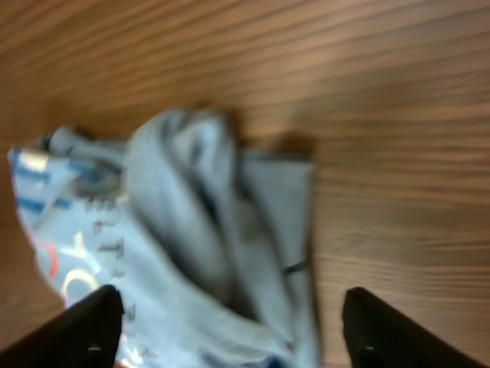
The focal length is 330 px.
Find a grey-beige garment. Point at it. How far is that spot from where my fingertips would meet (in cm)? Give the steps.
Where the fingertips would meet: pixel (230, 304), depth ~ 9.5 cm
Grey-beige garment: pixel (163, 215), depth ~ 16.4 cm
Ahead = object depth - fingertip depth = 16.4 - 9.5 = 6.9 cm
Right of the fingertips ~ -3.3 cm
Down from the fingertips ~ -1.9 cm
Distance = sqrt(ahead**2 + right**2 + down**2) = sqrt(6.9**2 + (-3.3)**2 + (-1.9)**2) = 7.9 cm
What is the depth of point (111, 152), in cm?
21.9
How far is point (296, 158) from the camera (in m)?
0.20
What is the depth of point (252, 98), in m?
0.20
